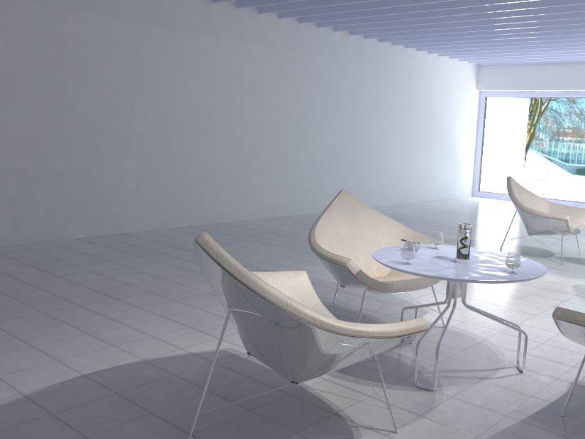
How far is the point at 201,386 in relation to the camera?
109 inches

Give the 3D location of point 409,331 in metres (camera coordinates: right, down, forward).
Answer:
(0.41, 0.39, 2.21)

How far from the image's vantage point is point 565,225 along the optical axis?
18.5ft

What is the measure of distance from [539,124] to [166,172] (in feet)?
28.6

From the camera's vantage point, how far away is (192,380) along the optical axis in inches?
112

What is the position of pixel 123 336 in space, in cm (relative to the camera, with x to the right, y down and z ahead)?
(-89, 61, 337)

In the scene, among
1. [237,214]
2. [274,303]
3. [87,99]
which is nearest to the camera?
[274,303]

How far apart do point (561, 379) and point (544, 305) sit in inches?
55.1

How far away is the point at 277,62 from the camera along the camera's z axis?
7.69 meters

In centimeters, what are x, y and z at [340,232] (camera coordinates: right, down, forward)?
(29, 8, 388)

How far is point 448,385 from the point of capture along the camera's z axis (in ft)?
9.43

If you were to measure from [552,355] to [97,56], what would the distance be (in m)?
4.75

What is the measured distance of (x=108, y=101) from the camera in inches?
241

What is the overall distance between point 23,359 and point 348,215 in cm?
199

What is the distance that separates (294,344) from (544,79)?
391 inches

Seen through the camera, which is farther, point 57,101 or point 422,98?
point 422,98

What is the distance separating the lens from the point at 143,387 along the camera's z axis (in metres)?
2.74

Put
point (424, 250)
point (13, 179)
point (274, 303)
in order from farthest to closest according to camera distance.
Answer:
1. point (13, 179)
2. point (424, 250)
3. point (274, 303)

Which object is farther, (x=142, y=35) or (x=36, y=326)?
(x=142, y=35)

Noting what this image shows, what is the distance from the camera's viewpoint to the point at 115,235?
6.30 metres

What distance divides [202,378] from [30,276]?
2.24 m

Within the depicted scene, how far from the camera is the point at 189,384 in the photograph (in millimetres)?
2788

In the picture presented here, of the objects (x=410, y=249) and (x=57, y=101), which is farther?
(x=57, y=101)
